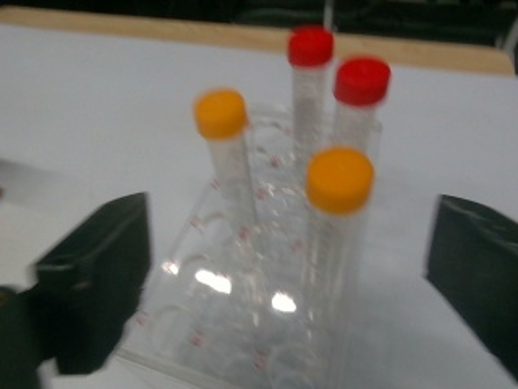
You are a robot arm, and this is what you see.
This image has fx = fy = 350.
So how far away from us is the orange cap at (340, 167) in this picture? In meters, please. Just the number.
0.11
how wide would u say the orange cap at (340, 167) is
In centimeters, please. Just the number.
2
